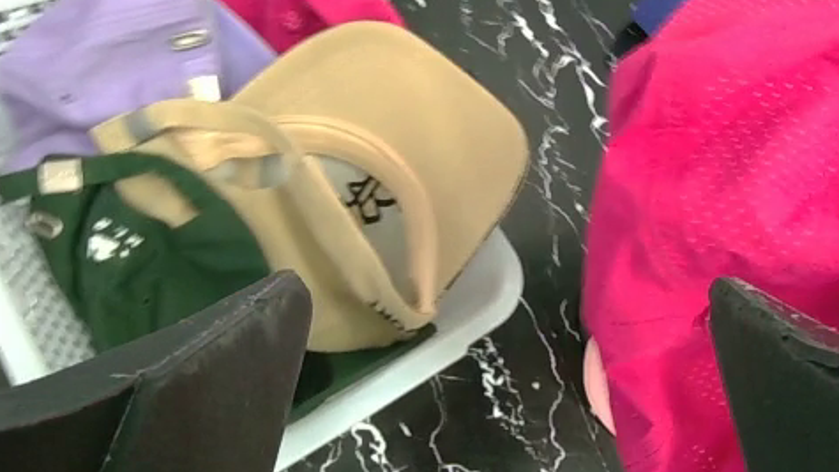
Keeping the camera still, which direction would the lavender hat at (x=138, y=34) have to move to be centred left-to-right in the image? Answer left or right.
right
if the gripper shifts left, is it moving toward the green hat at (x=135, y=273)?
yes
To get the green hat at (x=135, y=273) onto the lavender hat at (x=138, y=34), is the required image direction down or up?
up
